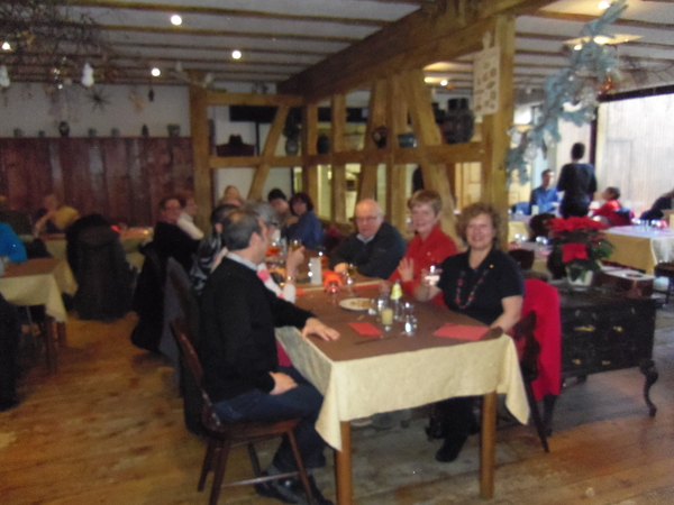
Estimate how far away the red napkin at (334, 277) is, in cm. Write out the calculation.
Endpoints: (322, 279), (342, 279)
Physical size ≈ 12.8 cm
Size in the image = 342 − 322 = 20 px
Focal length ≈ 540 px
Depth = focal length × physical size / size in the image = 540 × 12.8 / 20 = 345.6 cm
